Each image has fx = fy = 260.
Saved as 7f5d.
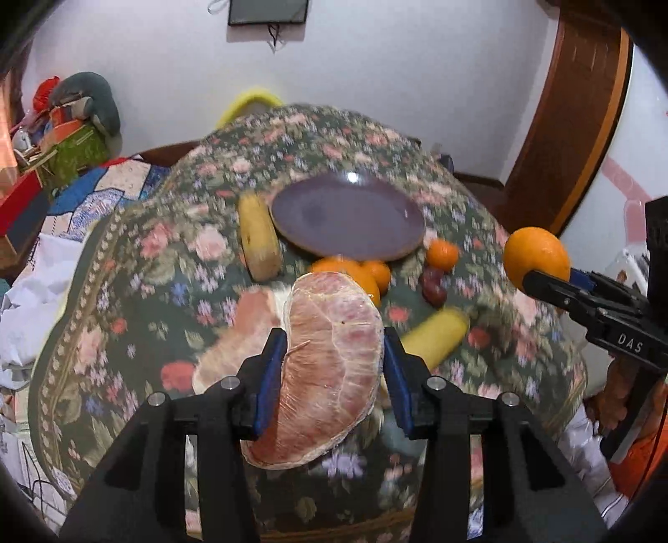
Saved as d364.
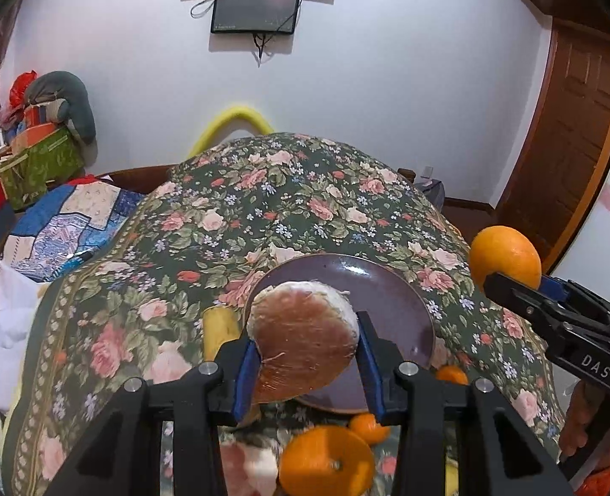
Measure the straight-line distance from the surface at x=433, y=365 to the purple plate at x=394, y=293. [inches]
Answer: Roughly 3.8 inches in a straight line.
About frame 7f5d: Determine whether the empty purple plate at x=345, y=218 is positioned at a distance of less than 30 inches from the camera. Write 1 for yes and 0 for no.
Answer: 1
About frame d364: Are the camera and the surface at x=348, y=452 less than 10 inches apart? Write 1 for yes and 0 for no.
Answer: 1
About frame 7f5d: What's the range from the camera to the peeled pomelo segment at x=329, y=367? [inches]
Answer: About 4.0 inches from the camera.
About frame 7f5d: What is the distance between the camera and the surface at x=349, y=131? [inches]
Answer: Roughly 22.7 inches from the viewpoint.
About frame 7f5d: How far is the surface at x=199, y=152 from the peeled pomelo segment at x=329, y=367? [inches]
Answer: Roughly 25.1 inches in a straight line.
